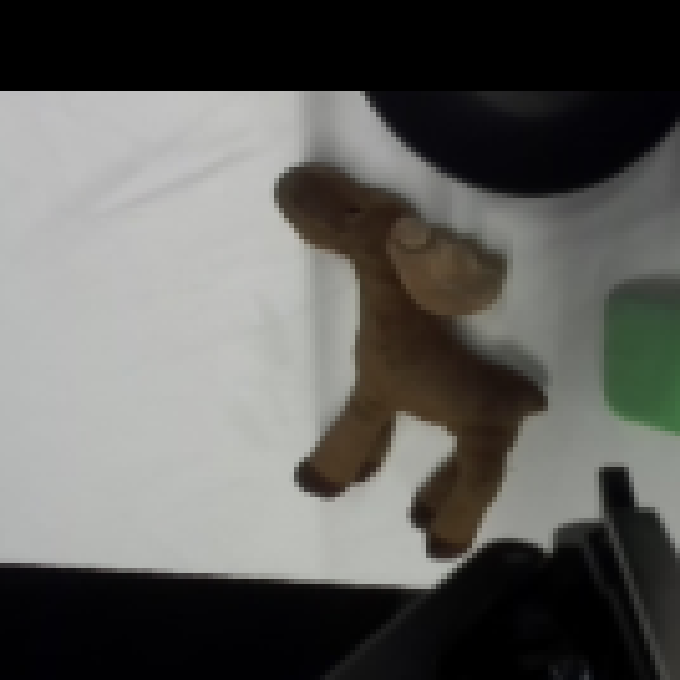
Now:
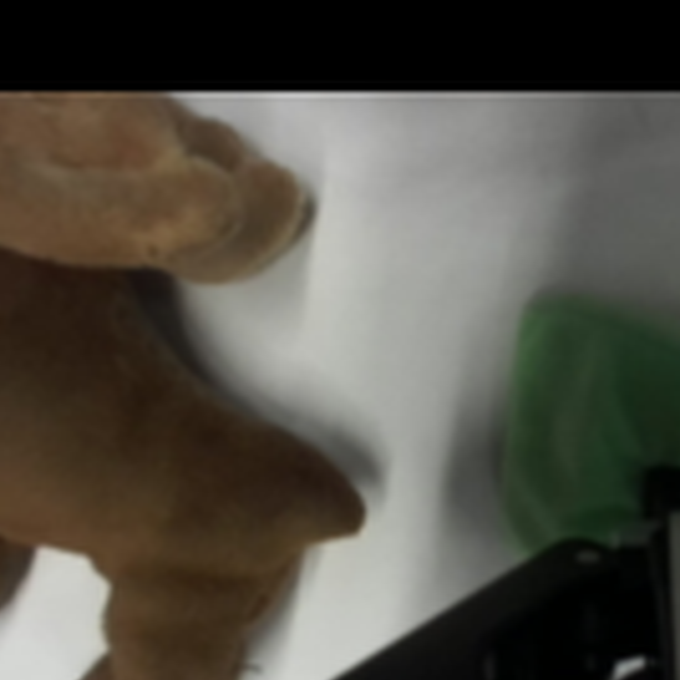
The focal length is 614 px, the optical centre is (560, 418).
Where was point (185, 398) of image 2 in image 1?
[474, 357]
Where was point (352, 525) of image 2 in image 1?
[543, 405]
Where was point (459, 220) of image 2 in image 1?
[574, 260]
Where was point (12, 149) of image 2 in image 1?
[437, 279]
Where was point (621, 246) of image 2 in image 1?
[651, 262]
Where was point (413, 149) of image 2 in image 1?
[551, 231]
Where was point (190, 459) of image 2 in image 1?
[483, 382]
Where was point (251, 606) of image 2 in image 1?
[508, 441]
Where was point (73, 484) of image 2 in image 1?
[447, 395]
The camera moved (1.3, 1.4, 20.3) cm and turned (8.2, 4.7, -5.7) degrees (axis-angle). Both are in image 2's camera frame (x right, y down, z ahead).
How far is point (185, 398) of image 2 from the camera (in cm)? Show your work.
Match in image 1: (474, 357)
Lens distortion: small
Corrected for the turn = (474, 357) rotated by (-8.2, -4.7, 5.7) degrees = (425, 434)
Parallax in x = 425 - 185 = 240 px
Pixels from centre = 425 - 560 = -135 px
Depth = (focal length × move right - pixels from centre × move ahead) / parallax = (614 × 1.3 - (-135) × 20.3) / 240 = (798.2 - (-2740.5)) / 240 = 3538.7 / 240 = 14.7 cm
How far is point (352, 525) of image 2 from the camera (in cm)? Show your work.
Match in image 1: (543, 405)
Lens distortion: small
Corrected for the turn = (543, 405) rotated by (-8.2, -4.7, 5.7) degrees = (489, 489)
Parallax in x = 489 - 352 = 137 px
Pixels from centre = 489 - 560 = -71 px
Depth = (focal length × move right - pixels from centre × move ahead) / parallax = (614 × 1.3 - (-71) × 20.3) / 137 = (798.2 - (-1441.3)) / 137 = 2239.5 / 137 = 16.3 cm
